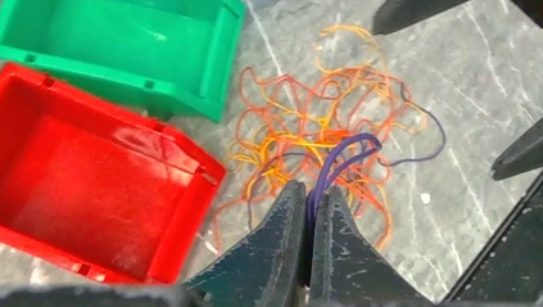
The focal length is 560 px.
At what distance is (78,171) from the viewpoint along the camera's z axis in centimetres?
49.5

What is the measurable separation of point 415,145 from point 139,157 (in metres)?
0.259

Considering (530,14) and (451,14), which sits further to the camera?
(451,14)

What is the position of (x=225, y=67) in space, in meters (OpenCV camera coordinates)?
(-0.039, -0.077, 0.501)

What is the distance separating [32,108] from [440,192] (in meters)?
0.371

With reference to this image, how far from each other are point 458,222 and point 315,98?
0.604 feet

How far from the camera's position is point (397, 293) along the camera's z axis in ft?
0.256

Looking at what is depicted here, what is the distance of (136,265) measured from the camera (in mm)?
479

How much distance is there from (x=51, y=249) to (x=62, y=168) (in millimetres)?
107

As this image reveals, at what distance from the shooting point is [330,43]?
558 mm

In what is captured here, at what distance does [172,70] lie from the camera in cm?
53.1

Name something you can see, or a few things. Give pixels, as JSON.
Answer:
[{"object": "thin purple cable", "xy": [344, 159]}]

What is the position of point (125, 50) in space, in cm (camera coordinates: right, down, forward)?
(-13.3, -9.6, 53.0)

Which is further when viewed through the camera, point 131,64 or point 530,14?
point 131,64

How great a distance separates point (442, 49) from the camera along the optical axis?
1.876 feet

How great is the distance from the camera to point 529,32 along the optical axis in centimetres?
58.9

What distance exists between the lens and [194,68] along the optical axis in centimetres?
53.3

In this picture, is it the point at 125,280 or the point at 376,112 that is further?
the point at 376,112
